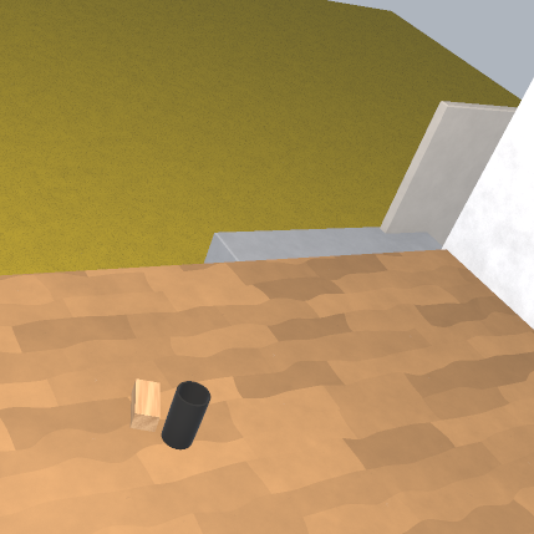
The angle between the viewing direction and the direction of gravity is 60 deg.
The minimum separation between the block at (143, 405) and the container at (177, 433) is 8 mm.
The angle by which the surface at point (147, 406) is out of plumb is 90 deg.
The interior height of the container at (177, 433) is 76 mm.
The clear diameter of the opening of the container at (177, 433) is 40 mm.
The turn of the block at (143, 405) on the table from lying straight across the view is 83 deg.
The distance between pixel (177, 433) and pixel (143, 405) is 60 mm.
